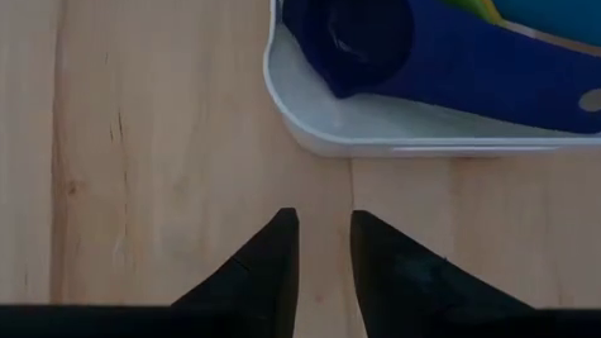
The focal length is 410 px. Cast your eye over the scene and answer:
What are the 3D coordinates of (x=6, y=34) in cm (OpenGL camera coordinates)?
(-13.9, 6.4, -18.9)

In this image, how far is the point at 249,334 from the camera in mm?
40

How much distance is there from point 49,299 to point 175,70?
0.117m

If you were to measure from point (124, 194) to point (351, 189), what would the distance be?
0.104m

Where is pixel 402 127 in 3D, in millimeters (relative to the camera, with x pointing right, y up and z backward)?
(47, 19, -190)

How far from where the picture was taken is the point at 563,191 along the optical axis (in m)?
0.196

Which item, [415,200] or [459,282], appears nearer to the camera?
[459,282]

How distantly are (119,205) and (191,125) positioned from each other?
1.91 inches

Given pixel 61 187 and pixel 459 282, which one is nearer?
pixel 459 282

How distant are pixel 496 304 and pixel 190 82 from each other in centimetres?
16.5

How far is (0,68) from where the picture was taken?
0.188 m

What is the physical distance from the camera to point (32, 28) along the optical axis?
7.49 inches

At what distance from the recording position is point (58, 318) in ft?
0.112

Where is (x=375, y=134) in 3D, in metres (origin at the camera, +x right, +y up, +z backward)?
(0.035, 0.016, -0.191)

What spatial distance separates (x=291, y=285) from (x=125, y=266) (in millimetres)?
129

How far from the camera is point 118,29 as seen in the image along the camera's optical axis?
0.632 feet

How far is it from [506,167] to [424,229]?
0.165ft

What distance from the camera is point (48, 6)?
0.192 meters

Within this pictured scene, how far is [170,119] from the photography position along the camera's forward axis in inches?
7.46

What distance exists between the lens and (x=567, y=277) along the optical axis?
0.191m

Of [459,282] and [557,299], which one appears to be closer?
[459,282]
